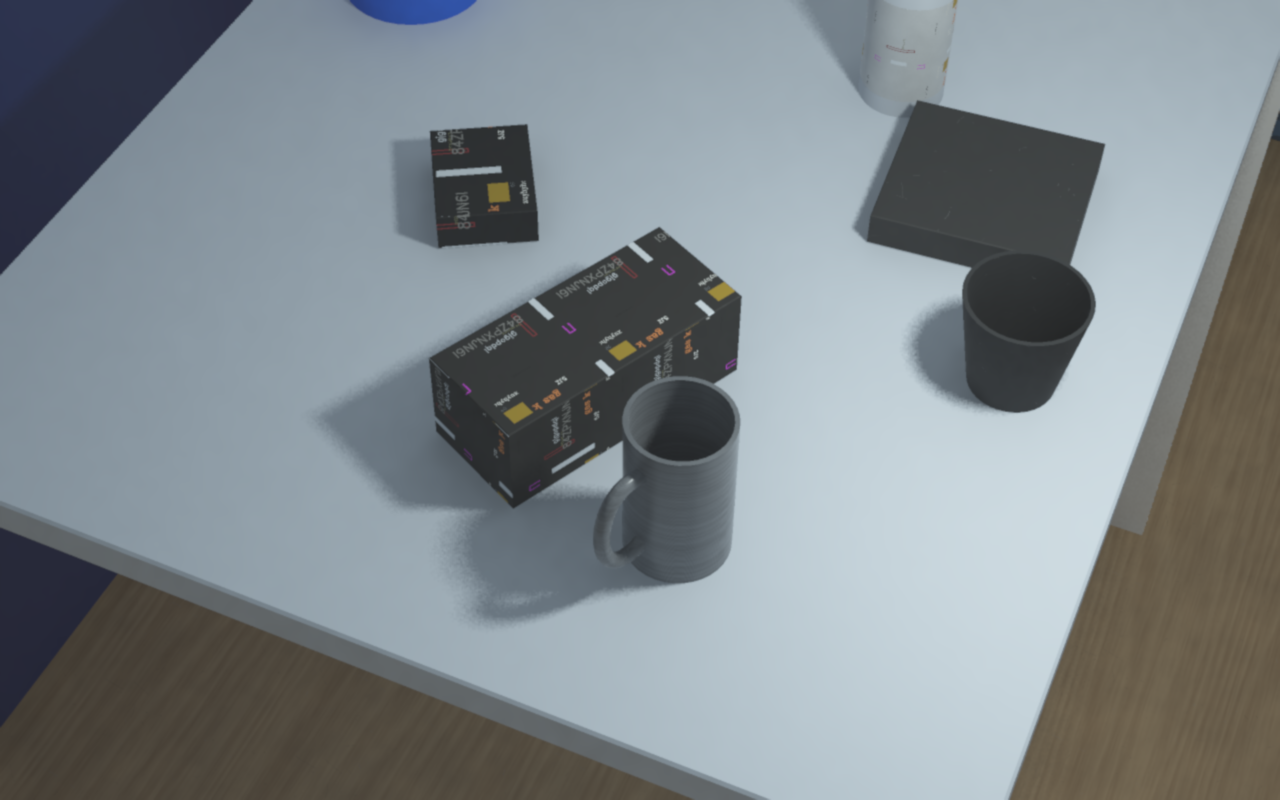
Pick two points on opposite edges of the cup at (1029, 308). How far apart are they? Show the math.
Physical span ~ 10.3 cm
Opposite edges: (1029, 251), (1029, 411)
Apparent span = 411 - 251 = 160 px
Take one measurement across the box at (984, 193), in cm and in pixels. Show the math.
Physical span ~ 13.9 cm
Opposite edges: (889, 171), (1084, 216)
Apparent span = sqrt((1084 - 889)**2 + (216 - 171)**2) = 200 px
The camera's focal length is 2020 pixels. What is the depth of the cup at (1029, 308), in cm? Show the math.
Distance from the camera = focal length * physical span / apparent span = 2020 * 10.3 / 160 = 130.0 cm
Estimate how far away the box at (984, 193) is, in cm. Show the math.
Distance from the camera = focal length * physical span / apparent span = 2020 * 13.9 / 200 = 140.4 cm
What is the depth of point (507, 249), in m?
1.404
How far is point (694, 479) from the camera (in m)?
1.143
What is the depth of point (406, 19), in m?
1.563
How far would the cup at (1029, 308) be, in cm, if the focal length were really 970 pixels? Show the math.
Distance from the camera = focal length * physical span / apparent span = 970 * 10.3 / 160 = 62.4 cm
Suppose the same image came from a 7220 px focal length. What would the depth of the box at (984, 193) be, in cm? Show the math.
Distance from the camera = focal length * physical span / apparent span = 7220 * 13.9 / 200 = 501.8 cm
